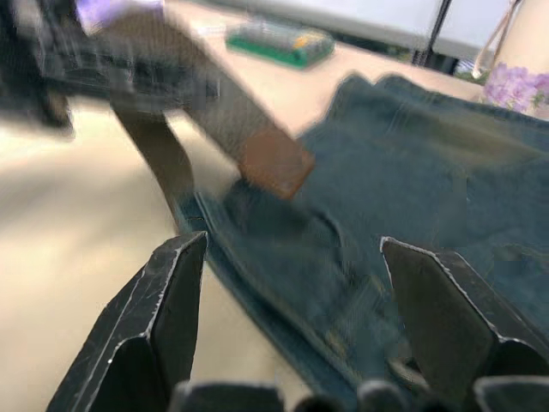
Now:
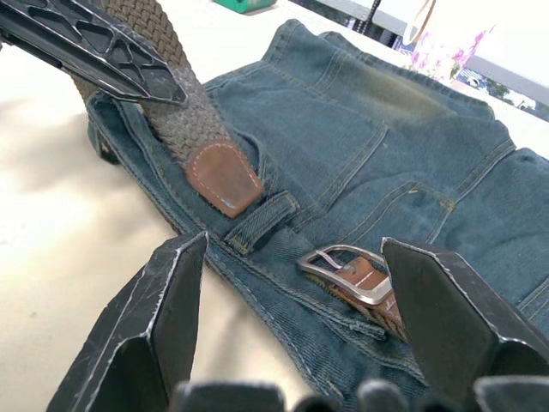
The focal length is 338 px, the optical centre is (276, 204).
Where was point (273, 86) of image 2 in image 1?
[340, 146]
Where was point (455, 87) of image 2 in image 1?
[543, 117]
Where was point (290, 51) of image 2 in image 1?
[353, 107]
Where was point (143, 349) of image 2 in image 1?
on the gripper
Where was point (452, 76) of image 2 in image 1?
[537, 105]
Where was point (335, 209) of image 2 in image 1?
hidden
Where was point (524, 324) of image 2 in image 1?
on the gripper
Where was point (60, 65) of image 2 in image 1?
moved
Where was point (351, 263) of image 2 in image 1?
hidden
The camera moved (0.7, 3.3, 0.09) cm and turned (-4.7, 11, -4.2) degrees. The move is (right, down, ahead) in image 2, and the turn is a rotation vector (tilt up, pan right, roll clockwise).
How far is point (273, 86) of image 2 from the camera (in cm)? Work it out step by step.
In image 1: (340, 146)
Lens distortion: small
Without the rotation = (340, 146) rotated by (4.7, -11, 4.2) degrees = (280, 121)
Parallax in y = 121 - 86 = 35 px
Pixels from centre = 121 - 204 = -83 px
Depth = (focal length * move down - pixels from centre * move ahead) / parallax = (338 * 3.3 - (-83) * 0.09) / 35 = (1115.4 - (-7.47)) / 35 = 1122.87 / 35 = 32.1 cm
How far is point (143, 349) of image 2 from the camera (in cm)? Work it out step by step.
In image 1: it moves with the camera, so can't triangulate
Depth ~ 6.0 cm
